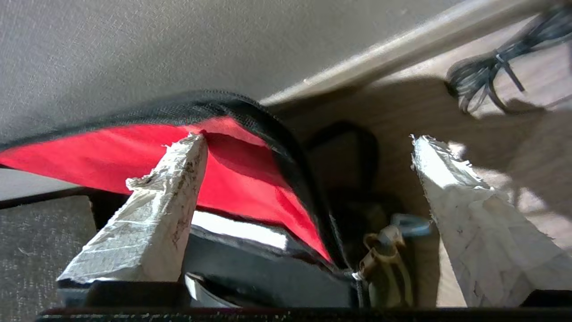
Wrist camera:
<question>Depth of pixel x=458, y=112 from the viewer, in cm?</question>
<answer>31.4 cm</answer>
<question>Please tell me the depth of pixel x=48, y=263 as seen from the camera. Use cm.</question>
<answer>57.4 cm</answer>
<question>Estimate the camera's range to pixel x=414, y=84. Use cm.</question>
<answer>33.1 cm</answer>
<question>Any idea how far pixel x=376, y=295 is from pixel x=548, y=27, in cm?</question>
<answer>28.4 cm</answer>
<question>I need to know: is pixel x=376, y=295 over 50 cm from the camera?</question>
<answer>No</answer>
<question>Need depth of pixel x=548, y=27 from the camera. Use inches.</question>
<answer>10.2 in</answer>
